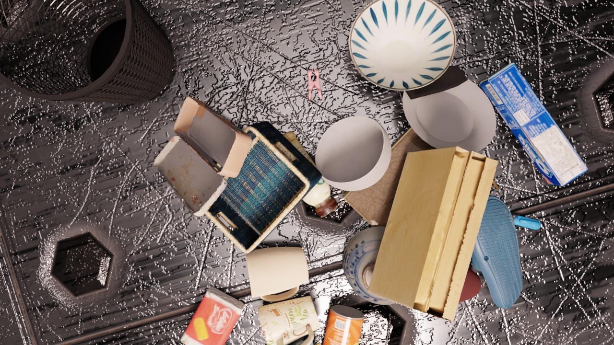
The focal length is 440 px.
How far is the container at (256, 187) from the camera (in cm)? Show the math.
Edges: (292, 143), (216, 226)
Actual size across the view ≈ 19.4 cm
Size in pixels = √((292 - 216)² + (226 - 143)²) = 113 px
Depth = focal length × actual size / size in pixels = 440 × 19.4 / 113 = 75.5 cm
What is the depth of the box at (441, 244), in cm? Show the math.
Edges: (457, 147), (410, 308)
Actual size across the view ≈ 26.3 cm
Size in pixels = √((457 - 410)² + (308 - 147)²) = 168 px
Depth = focal length × actual size / size in pixels = 440 × 26.3 / 168 = 68.9 cm
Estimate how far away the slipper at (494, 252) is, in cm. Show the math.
Edges: (490, 195), (504, 309)
Actual size across the view ≈ 20.0 cm
Size in pixels = √((504 - 490)² + (309 - 195)²) = 115 px
Depth = focal length × actual size / size in pixels = 440 × 20.0 / 115 = 76.5 cm
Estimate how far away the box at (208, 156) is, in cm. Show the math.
Edges: (229, 121), (178, 195)
Actual size across the view ≈ 15.2 cm
Size in pixels = √((229 - 178)² + (195 - 121)²) = 90 px
Depth = focal length × actual size / size in pixels = 440 × 15.2 / 90 = 74.3 cm
